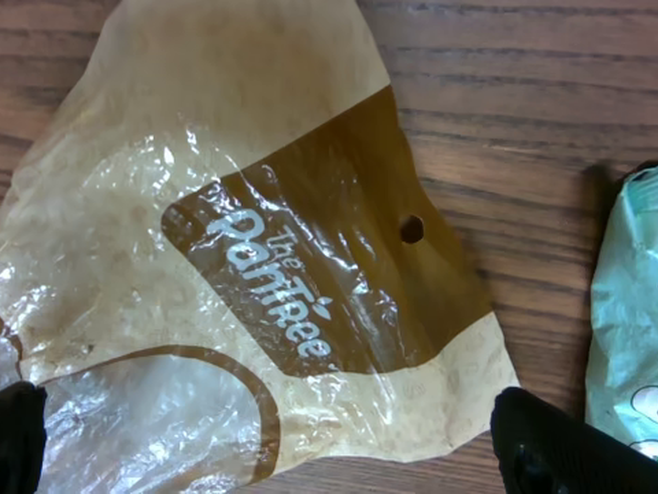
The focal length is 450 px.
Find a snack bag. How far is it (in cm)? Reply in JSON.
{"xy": [255, 275], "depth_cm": 10.6}
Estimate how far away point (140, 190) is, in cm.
9.5
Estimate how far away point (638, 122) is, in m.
0.110
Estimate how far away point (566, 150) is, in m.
0.114
